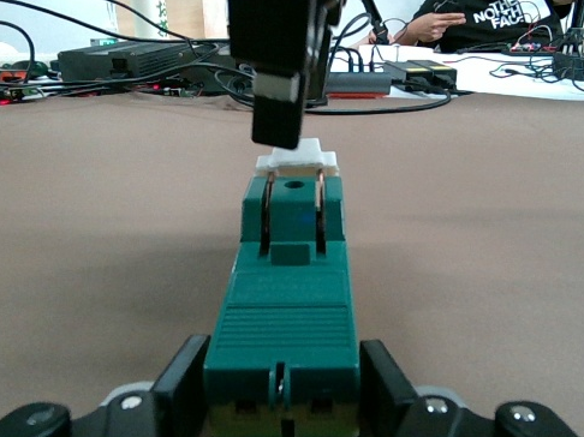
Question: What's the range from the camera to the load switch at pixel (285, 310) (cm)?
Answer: I'd estimate 14.8 centimeters.

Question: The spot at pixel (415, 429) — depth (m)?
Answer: Maybe 0.103 meters.

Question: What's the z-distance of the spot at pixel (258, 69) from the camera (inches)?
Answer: It's roughly 6.1 inches from the lens.

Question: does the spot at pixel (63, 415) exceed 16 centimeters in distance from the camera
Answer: no

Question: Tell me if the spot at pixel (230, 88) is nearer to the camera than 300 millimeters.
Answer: no

